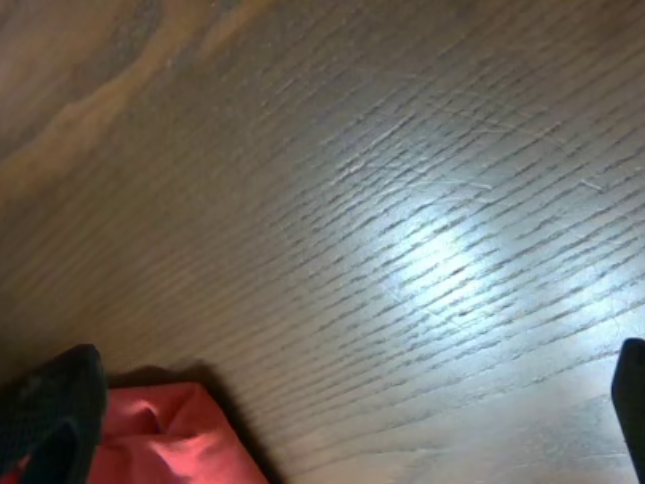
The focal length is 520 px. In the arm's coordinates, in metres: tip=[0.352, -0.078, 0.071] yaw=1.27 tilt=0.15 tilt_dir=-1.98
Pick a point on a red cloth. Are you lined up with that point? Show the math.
Red cloth: pixel (171, 443)
Spot straight below the gripper: (395, 202)
Error right in the picture ≈ -0.092 m
Error up in the picture ≈ -0.116 m
Picture right, in the arm's axes = (cos(yaw), sin(yaw)) = (cos(1.27), sin(1.27)) = (0.296, 0.955)
Picture up, in the arm's axes = (-sin(yaw), cos(yaw)) = (-0.955, 0.296)
Move = error right × picture right + error up × picture up = -0.092 × (0.296, 0.955) + (-0.116) × (-0.955, 0.296) = (0.084, -0.122) m
New position = tip + move = (0.352, -0.078) + (0.084, -0.122) = (0.436, -0.200) m
Length of the move = √(0.084² + (-0.122)²) = 0.148 m
Lined up (within 0.02 m)? 0.148 ≥ 0.02, so no
